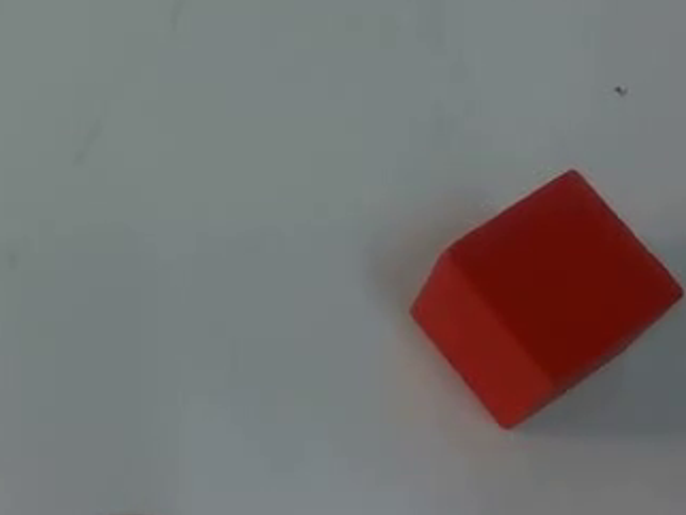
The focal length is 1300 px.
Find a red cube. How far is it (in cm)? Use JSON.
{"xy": [546, 296], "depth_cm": 36.3}
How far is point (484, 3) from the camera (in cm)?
46.8
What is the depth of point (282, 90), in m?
0.447
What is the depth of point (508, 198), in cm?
43.3
